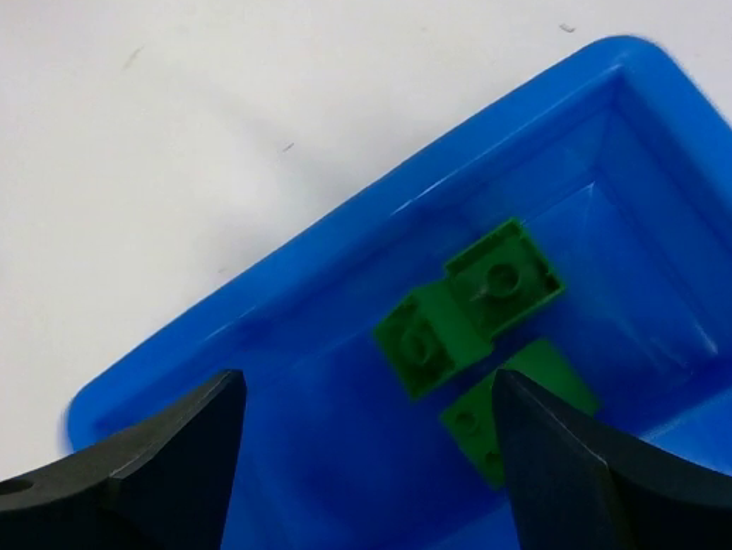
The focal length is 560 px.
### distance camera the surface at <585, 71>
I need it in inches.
Somewhere near 5.4 inches.

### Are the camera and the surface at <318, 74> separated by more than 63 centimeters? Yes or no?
no

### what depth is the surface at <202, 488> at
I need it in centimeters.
11.1 centimeters, roughly.

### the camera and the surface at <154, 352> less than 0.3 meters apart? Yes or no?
yes

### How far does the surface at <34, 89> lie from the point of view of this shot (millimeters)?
The depth is 312 millimeters.

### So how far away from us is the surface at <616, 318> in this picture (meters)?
The camera is 0.197 meters from the surface at <616, 318>.

